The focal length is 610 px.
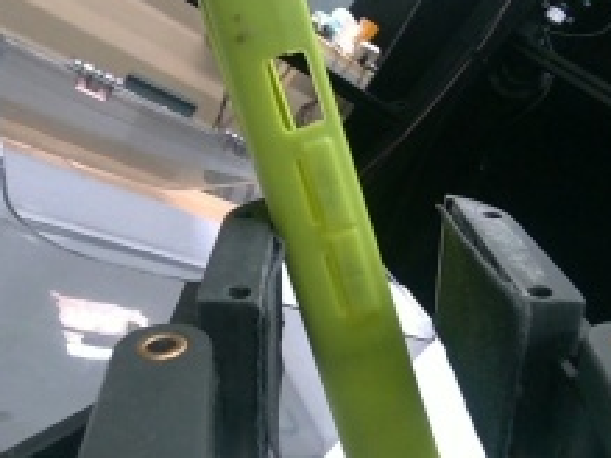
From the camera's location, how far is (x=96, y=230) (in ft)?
1.282

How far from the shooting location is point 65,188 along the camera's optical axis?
1.187 ft

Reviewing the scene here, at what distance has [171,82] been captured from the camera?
1552 millimetres

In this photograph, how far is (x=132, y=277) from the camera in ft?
0.654

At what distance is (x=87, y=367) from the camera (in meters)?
0.218

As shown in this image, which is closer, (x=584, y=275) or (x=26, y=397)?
(x=26, y=397)

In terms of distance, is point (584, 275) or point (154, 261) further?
point (584, 275)

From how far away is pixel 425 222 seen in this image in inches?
65.25

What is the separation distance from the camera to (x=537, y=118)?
1.499 m

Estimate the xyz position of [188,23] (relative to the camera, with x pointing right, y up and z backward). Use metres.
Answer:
(-0.285, 0.499, -1.458)

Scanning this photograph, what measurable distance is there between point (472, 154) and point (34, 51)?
142.1cm

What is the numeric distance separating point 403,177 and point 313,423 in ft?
4.306

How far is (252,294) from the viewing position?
77 millimetres

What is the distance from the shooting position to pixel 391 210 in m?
1.648

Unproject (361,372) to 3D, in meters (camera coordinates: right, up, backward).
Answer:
(0.009, -0.024, -0.101)

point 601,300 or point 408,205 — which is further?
point 408,205

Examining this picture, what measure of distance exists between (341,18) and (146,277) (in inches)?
76.11

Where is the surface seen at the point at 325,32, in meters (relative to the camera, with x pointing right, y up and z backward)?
(0.061, 0.612, -1.868)

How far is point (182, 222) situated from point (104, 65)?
1200 mm

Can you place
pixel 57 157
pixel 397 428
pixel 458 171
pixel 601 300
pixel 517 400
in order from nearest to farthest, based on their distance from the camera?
pixel 517 400
pixel 397 428
pixel 57 157
pixel 601 300
pixel 458 171

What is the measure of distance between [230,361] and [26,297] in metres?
0.137

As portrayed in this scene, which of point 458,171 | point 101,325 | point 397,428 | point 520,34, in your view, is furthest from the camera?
point 458,171
